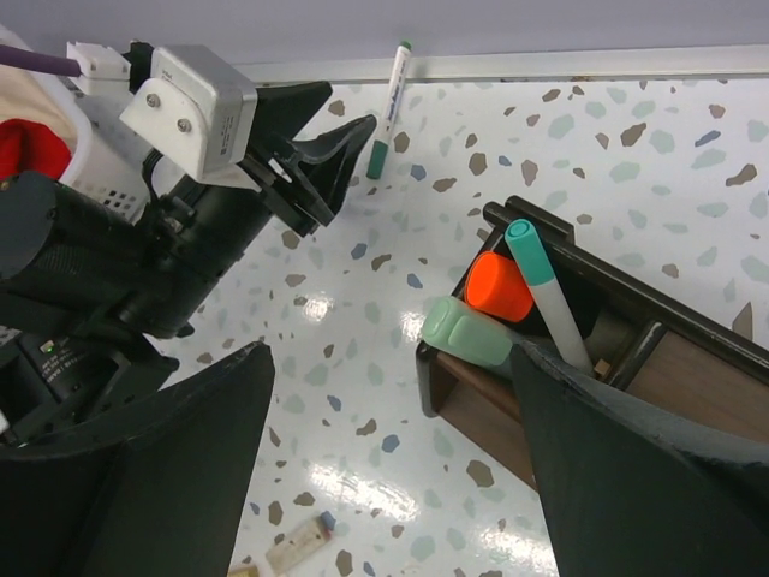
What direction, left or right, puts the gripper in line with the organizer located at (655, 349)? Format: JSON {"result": "right"}
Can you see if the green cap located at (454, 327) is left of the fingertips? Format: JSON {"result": false}
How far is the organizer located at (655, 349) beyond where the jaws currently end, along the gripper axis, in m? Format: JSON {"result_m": 0.024}
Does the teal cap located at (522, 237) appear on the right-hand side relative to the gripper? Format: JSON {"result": true}
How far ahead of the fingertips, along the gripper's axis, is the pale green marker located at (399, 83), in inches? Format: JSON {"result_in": 12.7}
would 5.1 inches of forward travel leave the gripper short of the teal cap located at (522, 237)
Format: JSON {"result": false}
